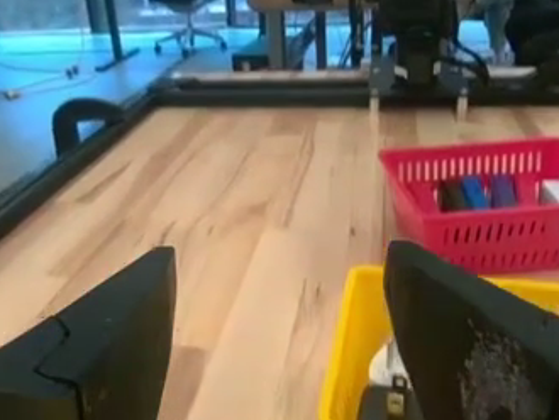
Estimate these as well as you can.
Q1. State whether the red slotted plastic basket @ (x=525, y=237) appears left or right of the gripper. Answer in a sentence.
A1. Horizontally, the red slotted plastic basket @ (x=525, y=237) is offset from the gripper to the right.

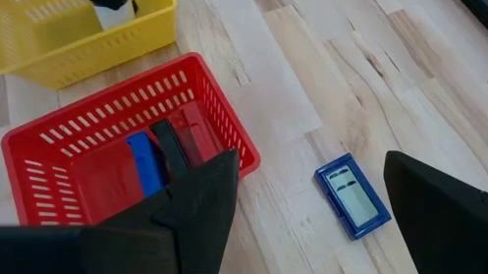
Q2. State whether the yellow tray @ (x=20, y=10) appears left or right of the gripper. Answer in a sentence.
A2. Horizontally, the yellow tray @ (x=20, y=10) is offset from the gripper to the left.

